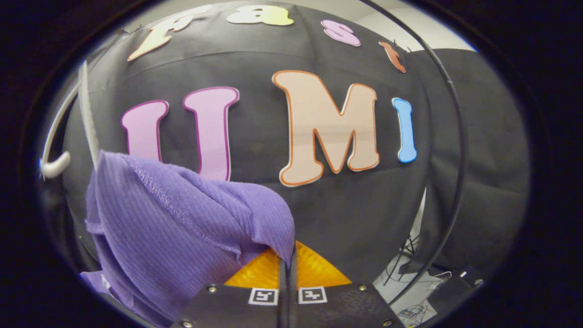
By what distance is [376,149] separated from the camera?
478mm

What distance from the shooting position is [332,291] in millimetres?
54

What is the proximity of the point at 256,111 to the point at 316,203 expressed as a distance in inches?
11.68

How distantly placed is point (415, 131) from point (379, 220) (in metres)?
0.470

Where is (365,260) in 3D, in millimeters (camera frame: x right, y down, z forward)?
(314, 445, 520)

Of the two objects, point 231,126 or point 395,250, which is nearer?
point 231,126

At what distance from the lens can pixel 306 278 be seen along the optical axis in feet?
0.245

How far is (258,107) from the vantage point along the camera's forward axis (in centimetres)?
34.4

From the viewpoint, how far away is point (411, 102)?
0.576m

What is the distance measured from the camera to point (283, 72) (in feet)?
1.070

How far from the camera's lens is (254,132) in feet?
1.137

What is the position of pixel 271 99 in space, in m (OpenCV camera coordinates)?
(-0.044, -0.171, 0.351)

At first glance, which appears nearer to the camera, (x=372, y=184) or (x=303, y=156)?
(x=303, y=156)

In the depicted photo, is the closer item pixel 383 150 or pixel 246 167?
pixel 246 167

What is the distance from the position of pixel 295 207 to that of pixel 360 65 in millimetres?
594

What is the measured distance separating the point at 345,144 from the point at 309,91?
18.4cm

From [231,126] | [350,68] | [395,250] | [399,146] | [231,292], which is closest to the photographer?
[231,292]

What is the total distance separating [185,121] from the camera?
0.961ft

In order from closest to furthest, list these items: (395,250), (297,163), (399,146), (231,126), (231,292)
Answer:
(231,292)
(231,126)
(297,163)
(399,146)
(395,250)

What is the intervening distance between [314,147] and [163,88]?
0.420 metres

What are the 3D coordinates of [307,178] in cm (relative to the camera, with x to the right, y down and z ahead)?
(3.9, 3.9, 39.4)

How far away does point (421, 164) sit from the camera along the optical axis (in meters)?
0.600

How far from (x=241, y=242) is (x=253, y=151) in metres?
0.264
